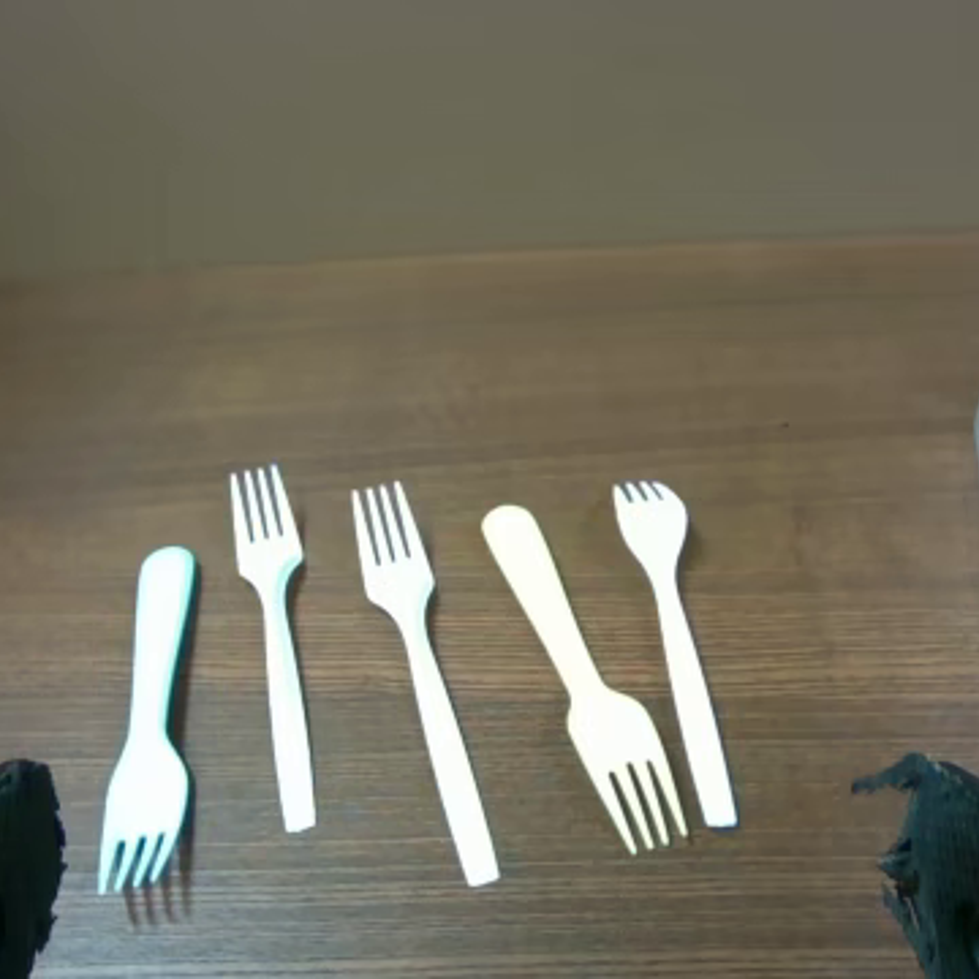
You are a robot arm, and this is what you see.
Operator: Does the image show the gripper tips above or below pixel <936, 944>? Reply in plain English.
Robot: In the image, the gripper tips are above pixel <936, 944>.
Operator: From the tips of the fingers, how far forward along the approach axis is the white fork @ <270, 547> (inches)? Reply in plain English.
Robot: The approach-axis offset between the TCP and the white fork @ <270, 547> is 10.0 inches.
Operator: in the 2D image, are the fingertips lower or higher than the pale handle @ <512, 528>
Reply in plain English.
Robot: The fingertips are lower in the 2D image.
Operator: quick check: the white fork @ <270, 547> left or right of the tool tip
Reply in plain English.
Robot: Compared with the jaws, the white fork @ <270, 547> is off to the left.
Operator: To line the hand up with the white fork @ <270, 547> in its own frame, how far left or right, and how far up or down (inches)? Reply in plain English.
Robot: In the gripper's own frame, pointing the fingers straight at the white fork @ <270, 547> calls for a shift of 3.6 inches to the left and 4.5 inches down.
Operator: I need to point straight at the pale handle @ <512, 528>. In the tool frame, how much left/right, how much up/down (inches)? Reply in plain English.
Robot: The sideways and vertical offset from the gripper's axis to the pale handle @ <512, 528> is 0.4 inches to the right and 4.1 inches down.
